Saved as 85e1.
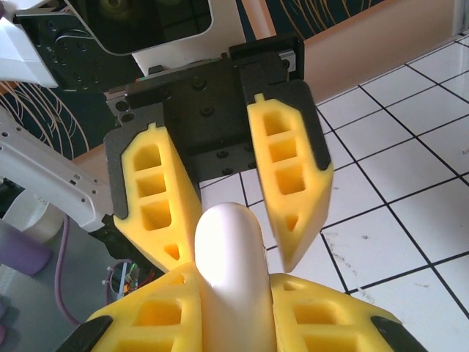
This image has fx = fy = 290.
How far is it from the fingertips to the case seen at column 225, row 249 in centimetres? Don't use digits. Two centimetres
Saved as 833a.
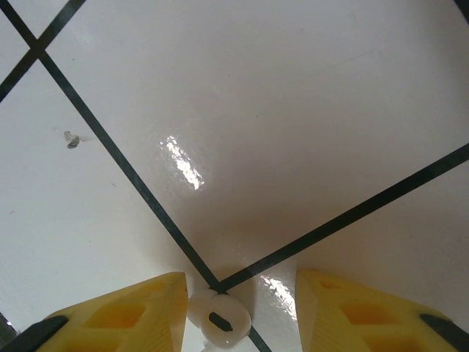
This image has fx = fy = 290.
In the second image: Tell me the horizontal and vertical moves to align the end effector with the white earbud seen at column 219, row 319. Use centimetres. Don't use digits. Left by one centimetre / down by one centimetre
